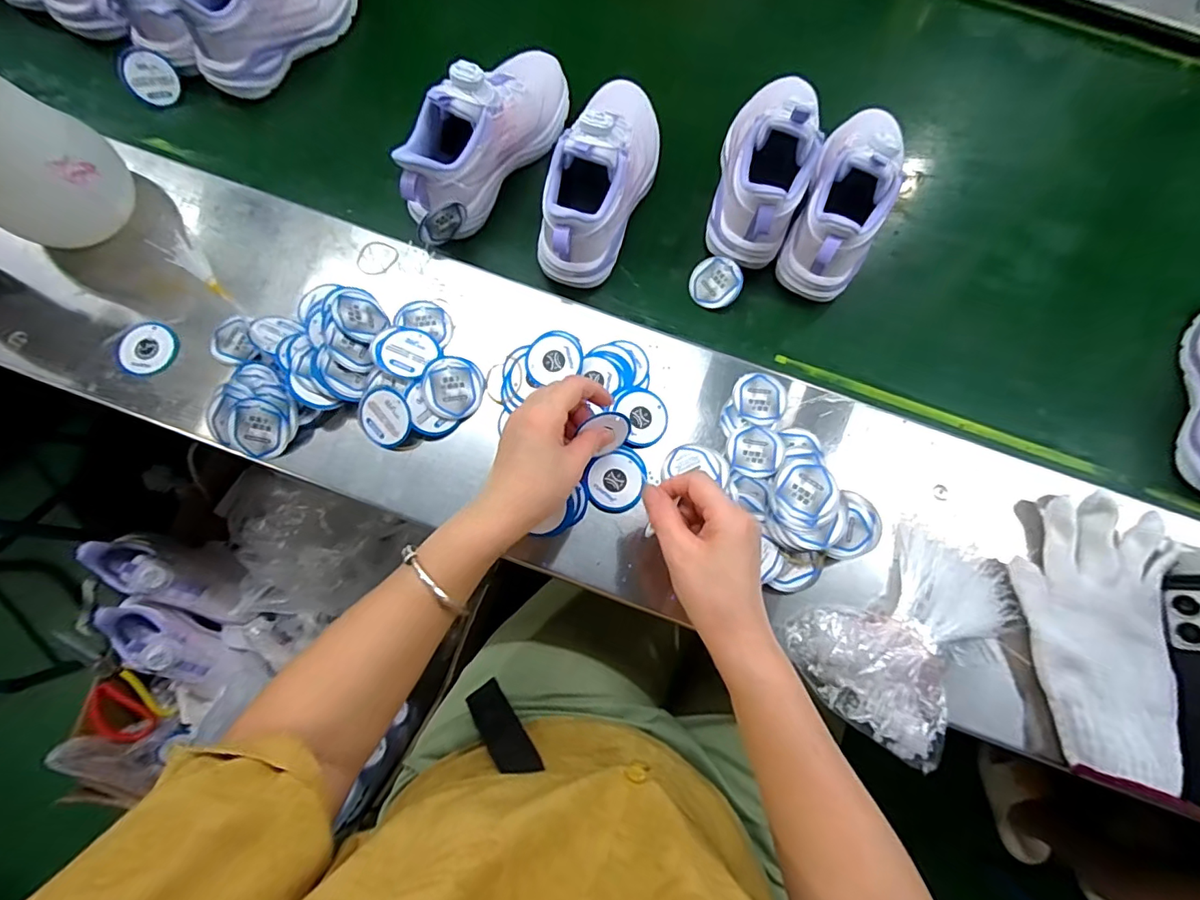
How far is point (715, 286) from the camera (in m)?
0.518
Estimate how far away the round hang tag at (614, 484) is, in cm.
44.6
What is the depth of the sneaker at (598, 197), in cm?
49.4
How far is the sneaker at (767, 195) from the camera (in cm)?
50.2
